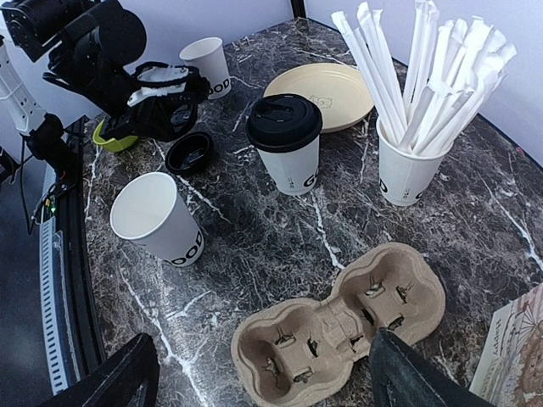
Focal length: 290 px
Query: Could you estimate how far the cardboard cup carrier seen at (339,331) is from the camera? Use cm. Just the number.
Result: 24.7
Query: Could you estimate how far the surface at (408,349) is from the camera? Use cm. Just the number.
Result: 7.6
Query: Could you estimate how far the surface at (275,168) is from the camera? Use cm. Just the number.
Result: 34.2
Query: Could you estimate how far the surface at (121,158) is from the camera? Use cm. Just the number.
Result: 53.8
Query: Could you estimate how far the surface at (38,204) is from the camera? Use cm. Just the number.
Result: 52.7
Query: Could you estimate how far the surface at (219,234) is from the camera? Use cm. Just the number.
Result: 38.9
